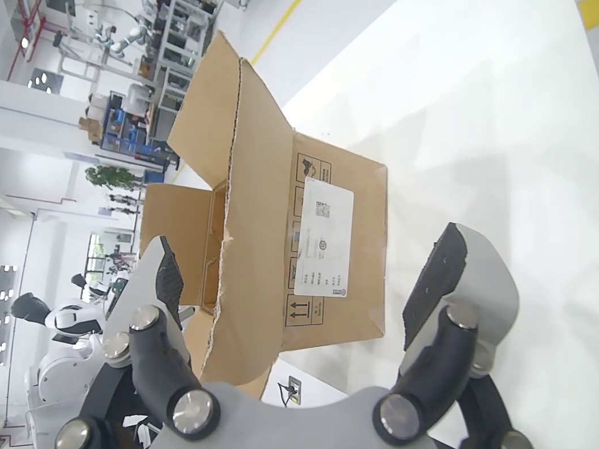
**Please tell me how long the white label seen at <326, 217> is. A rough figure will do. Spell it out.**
Five inches

